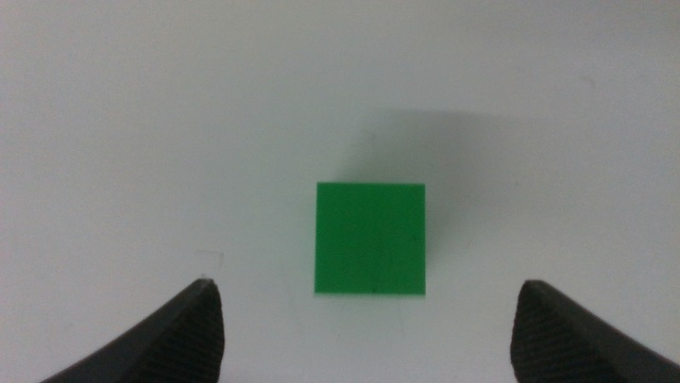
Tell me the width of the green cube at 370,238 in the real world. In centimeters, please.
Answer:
4.9 centimeters
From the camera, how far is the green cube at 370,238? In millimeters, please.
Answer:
215 millimeters
